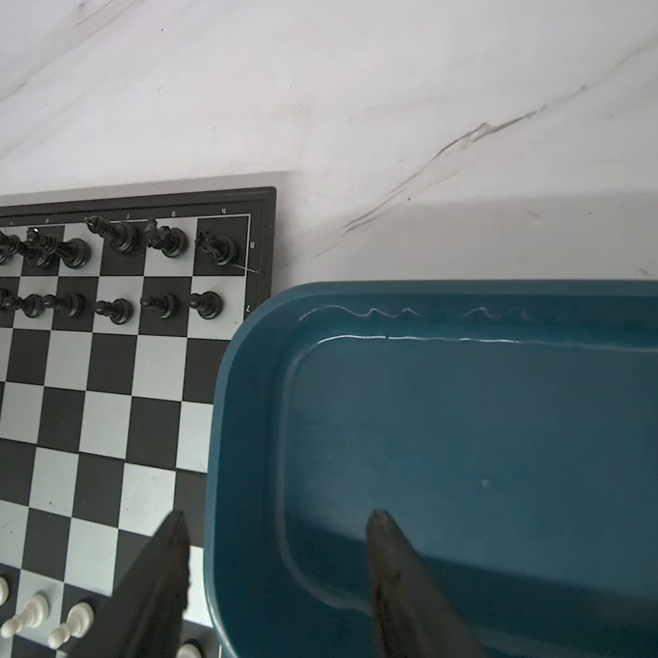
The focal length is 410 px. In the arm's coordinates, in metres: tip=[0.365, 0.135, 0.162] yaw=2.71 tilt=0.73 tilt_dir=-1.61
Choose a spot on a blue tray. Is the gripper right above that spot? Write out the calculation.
Blue tray: pixel (615, 447)
Going straight down, the gripper lands at: (353, 447)
Gap right in the picture ~ 0.120 m
Gap up in the picture ~ 0.003 m
Picture right, in the arm's axes = (cos(yaw), sin(yaw)) = (cos(2.71), sin(2.71)) = (-0.908, 0.418)
Picture up, in the arm's axes = (-sin(yaw), cos(yaw)) = (-0.418, -0.908)
Move = gap right * picture right + gap up * picture up = 0.120 * (-0.908, 0.418) + 0.003 * (-0.418, -0.908) = (-0.110, 0.047) m
Target = tip + move = (0.365, 0.135) + (-0.110, 0.047) = (0.255, 0.182) m
Length of the move = sqrt((-0.110)**2 + 0.047**2) = 0.120 m
Lined up (within 0.02 m)? 0.120 >= 0.02, so no
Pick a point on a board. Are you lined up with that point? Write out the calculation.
Board: pixel (48, 439)
Going straight down, the gripper lands at: (353, 447)
Gap right in the picture ~ -0.197 m
Gap up in the picture ~ 0.001 m
Picture right, in the arm's axes = (cos(yaw), sin(yaw)) = (cos(2.71), sin(2.71)) = (-0.908, 0.418)
Picture up, in the arm's axes = (-sin(yaw), cos(yaw)) = (-0.418, -0.908)
Move = gap right * picture right + gap up * picture up = -0.197 * (-0.908, 0.418) + 0.001 * (-0.418, -0.908) = (0.178, -0.083) m
Target = tip + move = (0.365, 0.135) + (0.178, -0.083) = (0.543, 0.052) m
Length of the move = sqrt(0.178**2 + (-0.083)**2) = 0.196 m
Lined up (within 0.02 m)? 0.196 >= 0.02, so no
